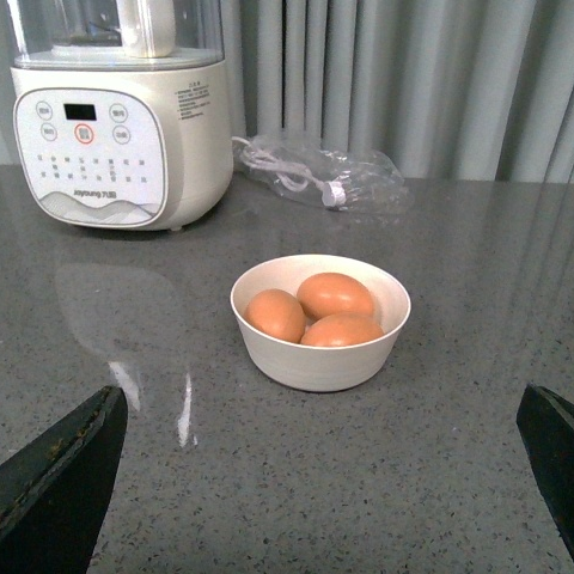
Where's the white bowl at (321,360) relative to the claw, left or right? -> right
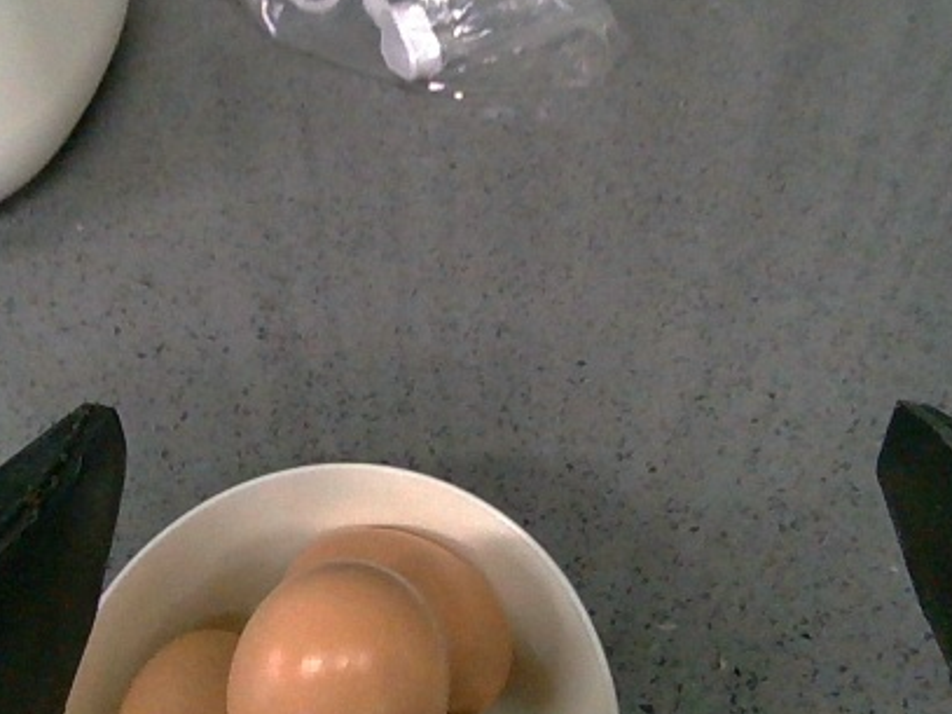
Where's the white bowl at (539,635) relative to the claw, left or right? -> right
